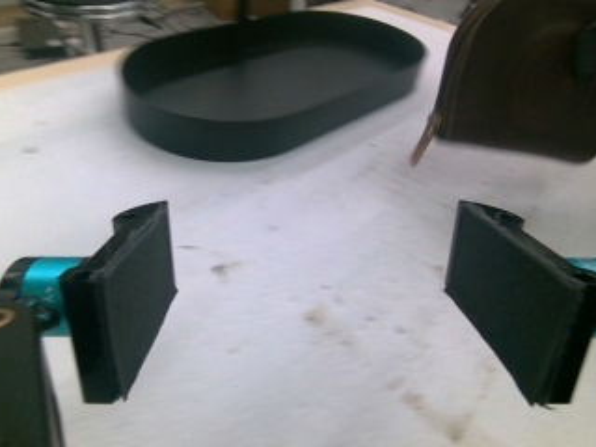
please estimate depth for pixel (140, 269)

About 3.2 in.

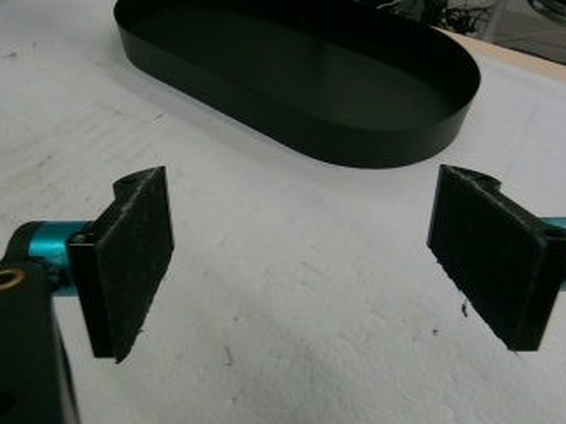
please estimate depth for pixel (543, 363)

About 6.4 in.

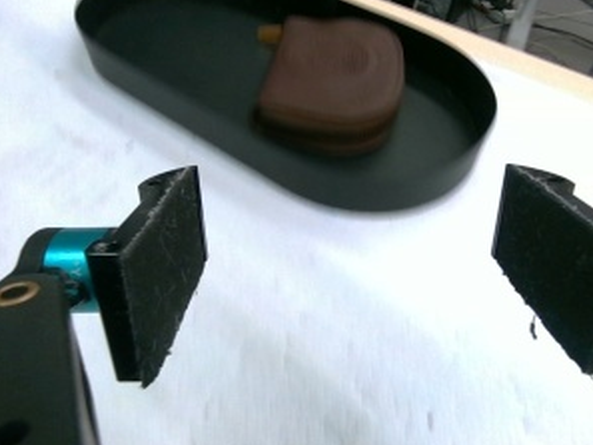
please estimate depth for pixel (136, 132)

About 10.4 in.

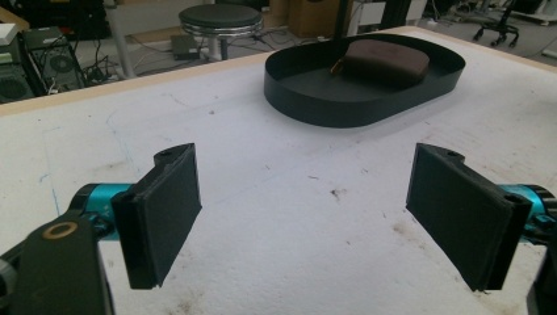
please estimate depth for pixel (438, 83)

About 13.3 in.

